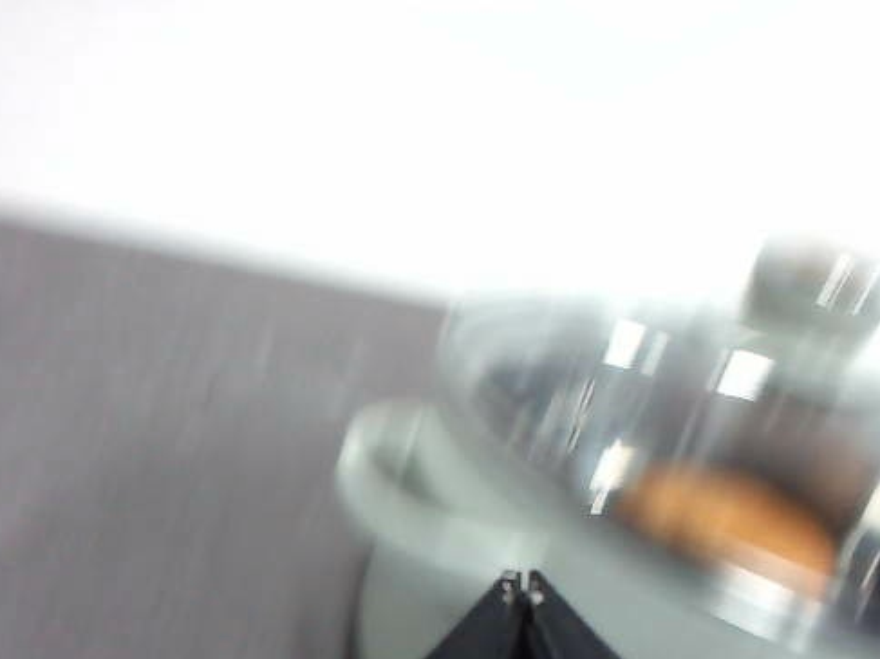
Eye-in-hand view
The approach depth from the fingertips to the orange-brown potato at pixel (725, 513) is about 8 inches.
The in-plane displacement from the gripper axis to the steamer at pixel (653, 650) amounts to 1 inch to the right and 2 inches down.
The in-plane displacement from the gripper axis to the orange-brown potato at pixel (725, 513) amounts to 3 inches to the right and 3 inches down.
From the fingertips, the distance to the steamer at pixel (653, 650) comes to 3 inches.
